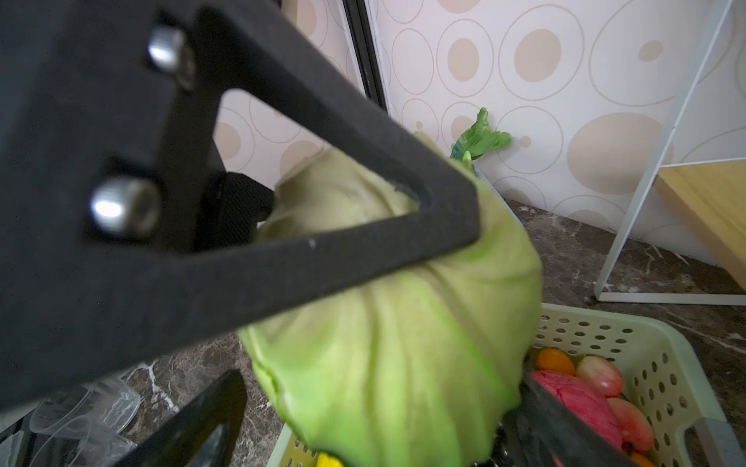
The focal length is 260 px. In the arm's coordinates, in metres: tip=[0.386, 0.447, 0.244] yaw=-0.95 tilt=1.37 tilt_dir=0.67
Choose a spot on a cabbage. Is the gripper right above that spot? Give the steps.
Cabbage: at (387, 367)
Where the gripper would land: (369, 380)
Error right in the image ≈ 0.015 m
Error up in the image ≈ -0.017 m (measured in the arm's xy plane; from this camera angle, the point appears above the landing spot)
Image right, in the arm's axes = (cos(yaw), sin(yaw)) = (cos(-0.95), sin(-0.95)) = (0.582, -0.813)
Image up, in the arm's axes = (-sin(yaw), cos(yaw)) = (0.813, 0.582)
Move = error right × image right + error up × image up = 0.015 × (0.582, -0.813) + (-0.017) × (0.813, 0.582) = (-0.005, -0.022) m
Target = tip + move = (0.386, 0.447) + (-0.005, -0.022) = (0.381, 0.425) m
Distance to move = √((-0.005)² + (-0.022)²) = 0.023 m
Lined up (within 0.02 m)? 0.023 ≥ 0.02, so no
